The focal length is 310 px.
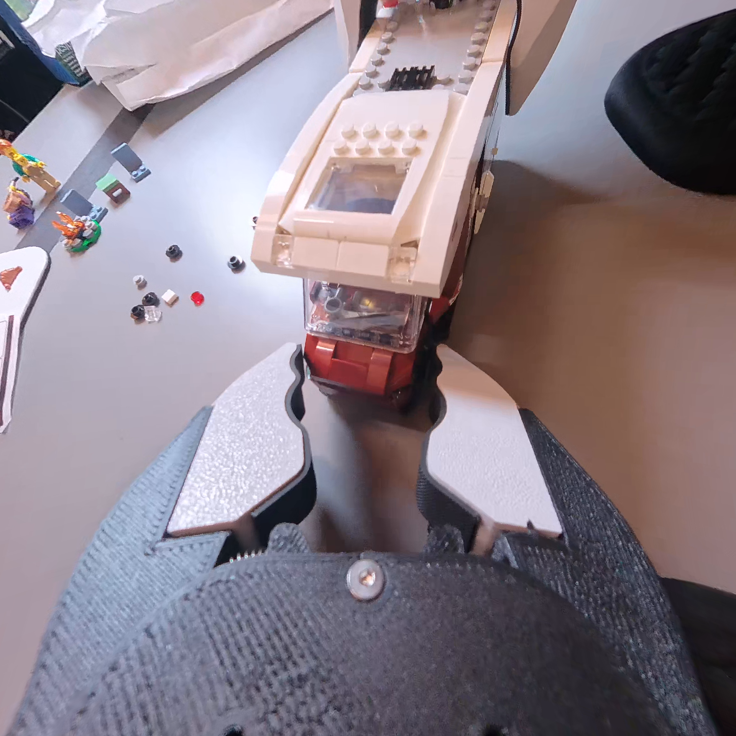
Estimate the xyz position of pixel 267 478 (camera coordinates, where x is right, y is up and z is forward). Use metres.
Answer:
(-0.023, -0.025, 0.070)

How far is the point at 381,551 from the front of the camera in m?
0.129

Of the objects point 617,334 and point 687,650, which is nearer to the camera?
point 687,650

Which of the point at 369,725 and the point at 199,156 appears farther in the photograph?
the point at 199,156

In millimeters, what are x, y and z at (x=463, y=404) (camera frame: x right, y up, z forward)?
(29, -11, 93)

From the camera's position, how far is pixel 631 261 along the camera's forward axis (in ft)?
0.508

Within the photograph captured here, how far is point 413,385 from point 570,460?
0.207ft

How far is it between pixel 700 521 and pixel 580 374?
0.064 m

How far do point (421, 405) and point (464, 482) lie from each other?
7.9 centimetres

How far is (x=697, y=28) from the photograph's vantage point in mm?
179

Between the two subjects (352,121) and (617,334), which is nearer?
(352,121)

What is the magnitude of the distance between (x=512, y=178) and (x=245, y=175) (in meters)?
0.199

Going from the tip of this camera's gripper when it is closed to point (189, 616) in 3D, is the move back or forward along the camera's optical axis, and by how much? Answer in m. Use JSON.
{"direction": "back", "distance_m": 0.099}

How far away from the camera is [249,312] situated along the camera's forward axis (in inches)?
7.60

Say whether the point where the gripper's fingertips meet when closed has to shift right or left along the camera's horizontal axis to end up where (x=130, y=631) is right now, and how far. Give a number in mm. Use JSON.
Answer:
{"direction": "left", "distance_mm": 36}

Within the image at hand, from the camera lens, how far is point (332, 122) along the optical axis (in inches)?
4.37

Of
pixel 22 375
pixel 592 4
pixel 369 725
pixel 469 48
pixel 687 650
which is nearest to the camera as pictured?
pixel 369 725

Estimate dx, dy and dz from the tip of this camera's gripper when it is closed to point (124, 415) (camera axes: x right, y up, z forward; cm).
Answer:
(-14.2, -3.7, 3.7)

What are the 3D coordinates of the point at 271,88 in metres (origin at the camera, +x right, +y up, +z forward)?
(-0.091, 0.263, 0.291)

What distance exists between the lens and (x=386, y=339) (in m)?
0.112

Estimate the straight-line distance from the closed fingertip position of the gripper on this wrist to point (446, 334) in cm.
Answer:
4.2

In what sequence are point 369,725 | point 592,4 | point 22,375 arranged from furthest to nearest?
point 592,4 > point 22,375 > point 369,725

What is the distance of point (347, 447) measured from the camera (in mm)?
148

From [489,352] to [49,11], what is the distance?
42.5 centimetres

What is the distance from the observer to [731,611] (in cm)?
9.2

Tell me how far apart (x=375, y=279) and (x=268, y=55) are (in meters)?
0.388

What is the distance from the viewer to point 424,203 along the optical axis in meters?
0.091
